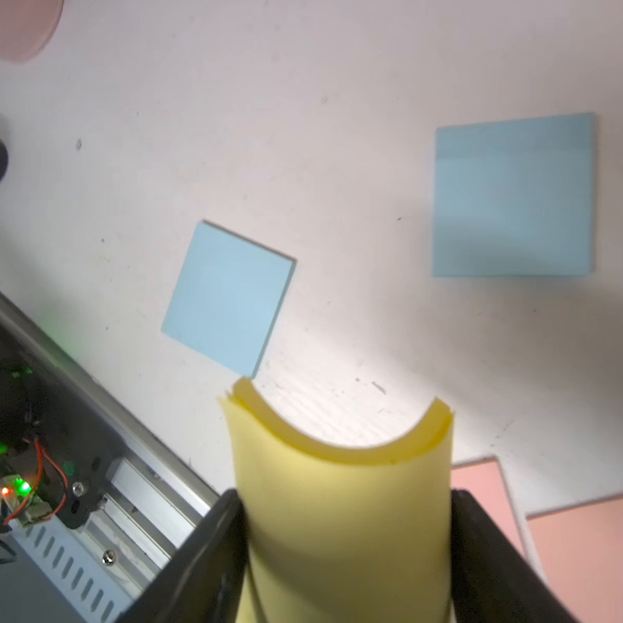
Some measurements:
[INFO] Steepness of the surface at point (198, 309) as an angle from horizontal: 0 degrees
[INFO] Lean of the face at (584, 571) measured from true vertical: 87 degrees
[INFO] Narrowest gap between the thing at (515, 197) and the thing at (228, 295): 8.7cm
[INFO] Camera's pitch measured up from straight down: 19 degrees
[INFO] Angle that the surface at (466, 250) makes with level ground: 1 degree
